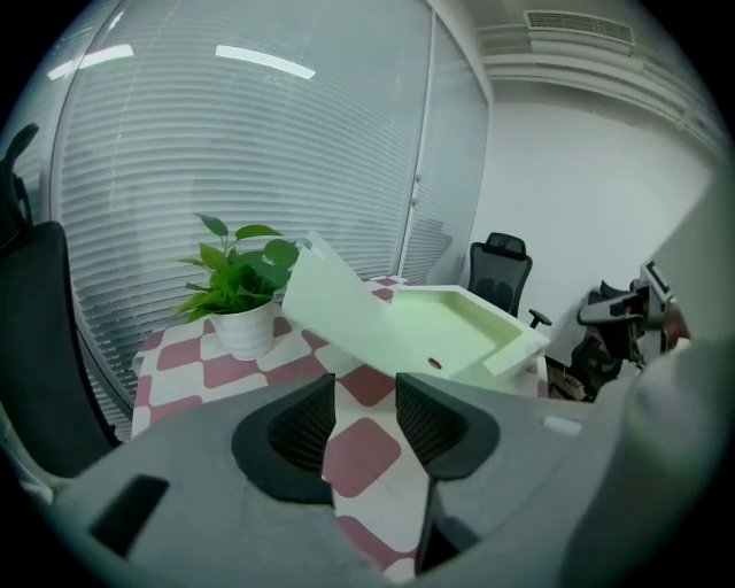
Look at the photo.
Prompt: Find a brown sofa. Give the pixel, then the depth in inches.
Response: Can't see any brown sofa.

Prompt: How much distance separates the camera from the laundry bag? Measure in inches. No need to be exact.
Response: Not visible.

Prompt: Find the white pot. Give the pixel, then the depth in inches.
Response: (248, 327), 8 inches

